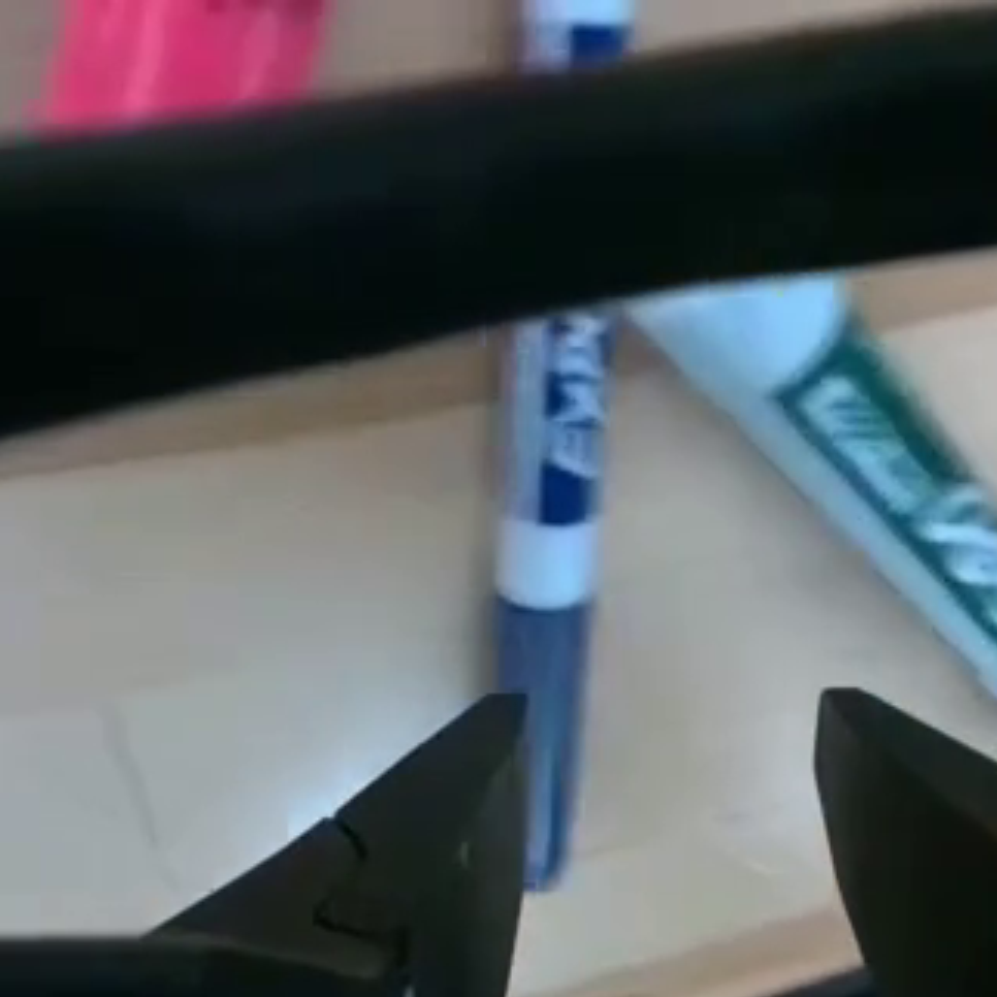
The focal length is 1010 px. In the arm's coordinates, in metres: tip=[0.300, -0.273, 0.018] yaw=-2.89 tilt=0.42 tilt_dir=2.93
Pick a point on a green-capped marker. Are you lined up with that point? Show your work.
Green-capped marker: pixel (766, 342)
Going straight down, the gripper lands at: (597, 621)
Offset right in the image ≈ 0.011 m
Offset up in the image ≈ 0.042 m
Image right, in the arm's axes = (cos(yaw), sin(yaw)) = (cos(-2.89), sin(-2.89)) = (-0.969, -0.249)
Image up, in the arm's axes = (-sin(yaw), cos(yaw)) = (0.249, -0.969)
Move = offset right × image right + offset up × image up = 0.011 × (-0.969, -0.249) + 0.042 × (0.249, -0.969) = (0.000, -0.043) m
New position = tip + move = (0.300, -0.273) + (0.000, -0.043) = (0.300, -0.316) m
Length of the move = √(0.000² + (-0.043)²) = 0.043 m
Lined up (within 0.02 m)? 0.043 ≥ 0.02, so no
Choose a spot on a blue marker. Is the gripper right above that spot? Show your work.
Blue marker: pixel (534, 509)
Going straight down, the gripper lands at: (597, 621)
Offset right in the image ≈ -0.011 m
Offset up in the image ≈ 0.022 m
Image right, in the arm's axes = (cos(yaw), sin(yaw)) = (cos(-2.89), sin(-2.89)) = (-0.969, -0.249)
Image up, in the arm's axes = (-sin(yaw), cos(yaw)) = (0.249, -0.969)
Move = offset right × image right + offset up × image up = -0.011 × (-0.969, -0.249) + 0.022 × (0.249, -0.969) = (0.016, -0.019) m
New position = tip + move = (0.300, -0.273) + (0.016, -0.019) = (0.316, -0.292) m
Length of the move = √(0.016² + (-0.019)²) = 0.025 m
Lined up (within 0.02 m)? 0.025 ≥ 0.02, so no
